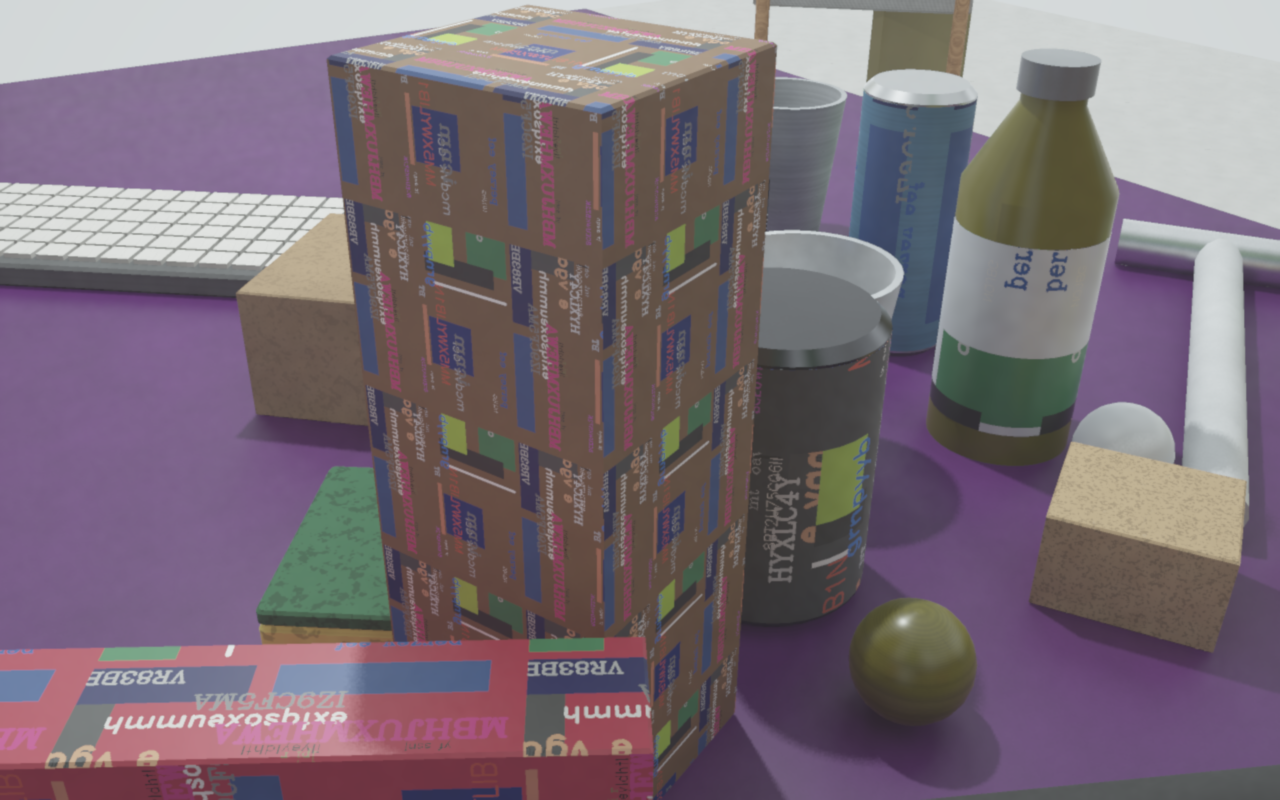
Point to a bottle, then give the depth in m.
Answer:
[1025,271], 0.484 m

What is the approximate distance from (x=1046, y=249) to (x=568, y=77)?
0.925 ft

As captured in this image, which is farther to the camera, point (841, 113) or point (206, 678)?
point (841, 113)

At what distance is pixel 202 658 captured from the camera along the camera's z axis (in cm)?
27.3

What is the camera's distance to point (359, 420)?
1.803 ft

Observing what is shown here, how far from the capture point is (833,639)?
42.5 centimetres

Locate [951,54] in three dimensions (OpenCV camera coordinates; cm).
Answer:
(60.5, -67.1, 235.8)

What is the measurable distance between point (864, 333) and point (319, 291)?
10.08 inches

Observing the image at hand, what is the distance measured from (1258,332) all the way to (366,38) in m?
0.903

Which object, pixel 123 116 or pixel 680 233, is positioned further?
pixel 123 116

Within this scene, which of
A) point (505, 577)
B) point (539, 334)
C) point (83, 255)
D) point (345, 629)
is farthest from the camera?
point (83, 255)

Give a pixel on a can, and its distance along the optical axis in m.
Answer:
[913,188], 0.570 m

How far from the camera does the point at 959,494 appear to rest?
507 millimetres

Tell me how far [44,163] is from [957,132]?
0.656 m

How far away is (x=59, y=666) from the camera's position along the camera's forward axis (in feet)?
0.886

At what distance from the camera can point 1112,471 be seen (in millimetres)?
451

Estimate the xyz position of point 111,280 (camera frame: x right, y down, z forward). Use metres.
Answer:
(-0.293, -0.066, 0.673)

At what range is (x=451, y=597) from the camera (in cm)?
33.0

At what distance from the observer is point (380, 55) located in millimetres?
273
